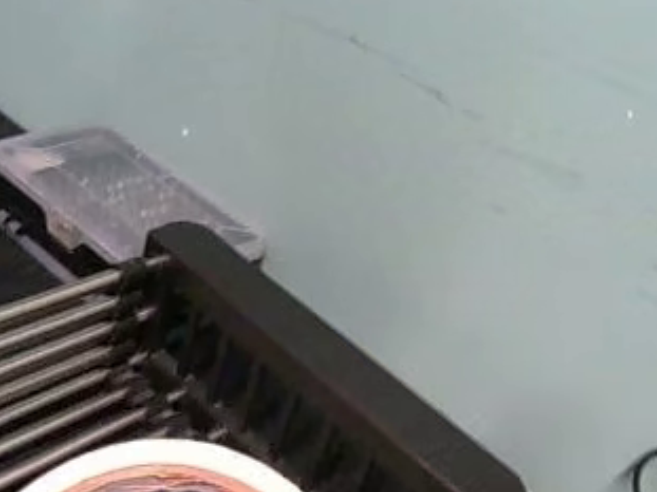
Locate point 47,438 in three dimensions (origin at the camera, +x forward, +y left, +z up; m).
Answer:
(0.383, 0.133, -0.091)

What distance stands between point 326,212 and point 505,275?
114 mm

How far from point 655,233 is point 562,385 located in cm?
8.9

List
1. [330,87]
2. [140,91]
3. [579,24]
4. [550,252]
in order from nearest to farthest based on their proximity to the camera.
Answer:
[579,24] → [550,252] → [330,87] → [140,91]

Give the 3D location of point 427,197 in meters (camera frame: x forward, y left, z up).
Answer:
(0.425, -0.050, 0.023)

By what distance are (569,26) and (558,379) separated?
16.1 centimetres

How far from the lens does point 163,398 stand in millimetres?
418

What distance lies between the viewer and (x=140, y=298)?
1.337 ft

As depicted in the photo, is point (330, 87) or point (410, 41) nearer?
point (410, 41)

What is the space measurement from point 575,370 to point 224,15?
0.271 metres

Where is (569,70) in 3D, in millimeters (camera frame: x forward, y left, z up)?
(362, -101, 73)

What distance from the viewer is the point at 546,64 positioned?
368mm

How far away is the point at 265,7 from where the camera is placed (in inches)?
18.21

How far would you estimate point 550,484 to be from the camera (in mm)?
418

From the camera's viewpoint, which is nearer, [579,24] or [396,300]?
[579,24]

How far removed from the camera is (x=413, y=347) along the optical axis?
17.90 inches

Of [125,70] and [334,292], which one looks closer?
[334,292]

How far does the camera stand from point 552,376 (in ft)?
1.317

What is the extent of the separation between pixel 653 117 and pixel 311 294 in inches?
8.76

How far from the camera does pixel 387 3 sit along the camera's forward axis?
412 millimetres

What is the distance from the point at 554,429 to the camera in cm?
40.8

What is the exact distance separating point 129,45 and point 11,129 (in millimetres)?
152

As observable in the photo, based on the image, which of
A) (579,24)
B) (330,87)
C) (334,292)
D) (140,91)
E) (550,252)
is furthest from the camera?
(140,91)
